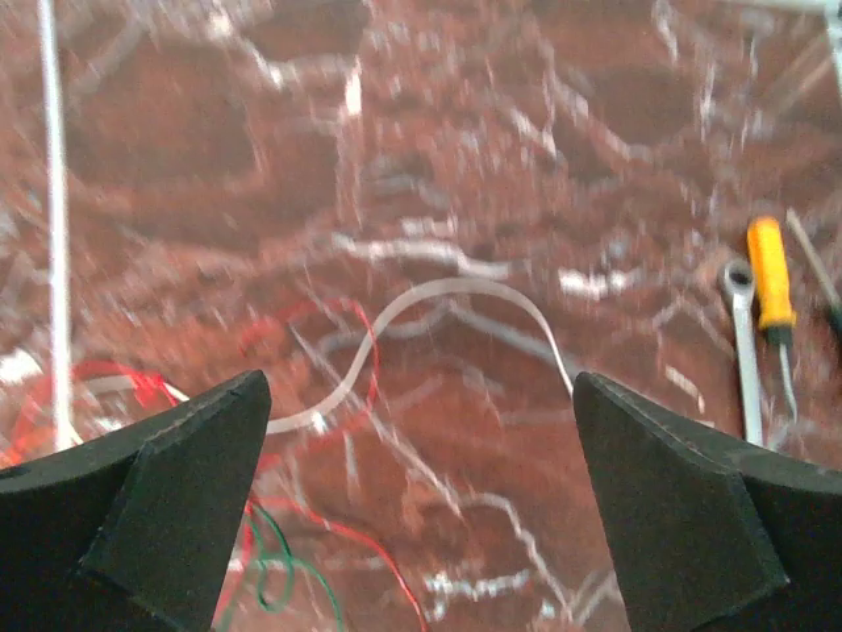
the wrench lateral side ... Right
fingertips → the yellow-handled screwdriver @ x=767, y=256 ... 11.4 inches
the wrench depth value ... 12.8 inches
